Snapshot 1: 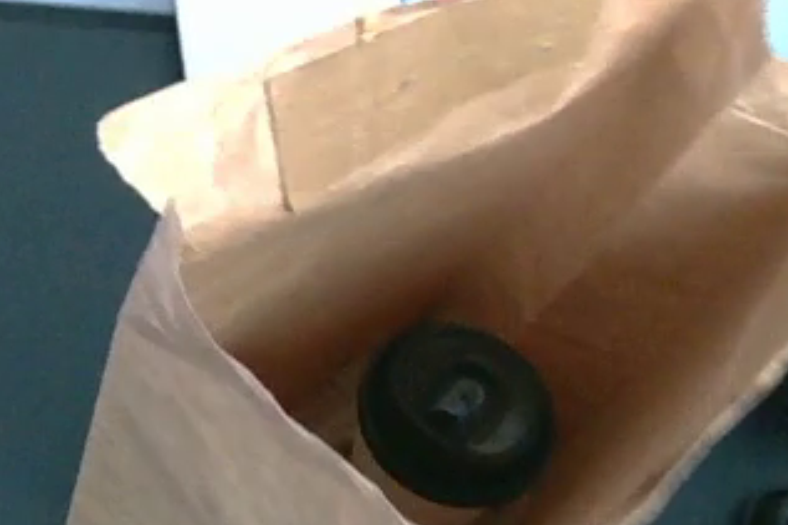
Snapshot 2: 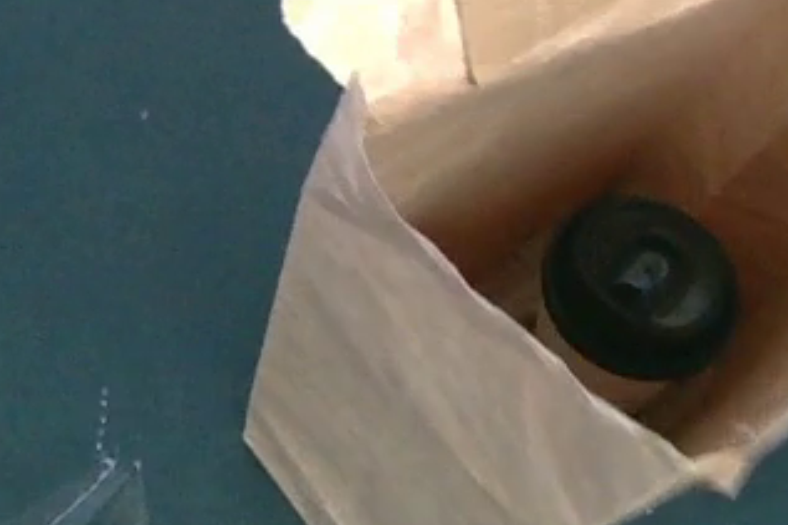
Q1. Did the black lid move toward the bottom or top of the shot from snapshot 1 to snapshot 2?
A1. top

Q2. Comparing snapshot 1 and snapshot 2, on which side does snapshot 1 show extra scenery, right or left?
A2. right

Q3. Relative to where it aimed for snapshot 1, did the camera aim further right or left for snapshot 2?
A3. left

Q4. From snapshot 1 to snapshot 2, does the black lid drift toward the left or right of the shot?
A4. right

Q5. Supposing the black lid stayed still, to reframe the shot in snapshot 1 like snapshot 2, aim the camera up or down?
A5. down

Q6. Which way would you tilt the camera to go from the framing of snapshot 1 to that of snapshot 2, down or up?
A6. down

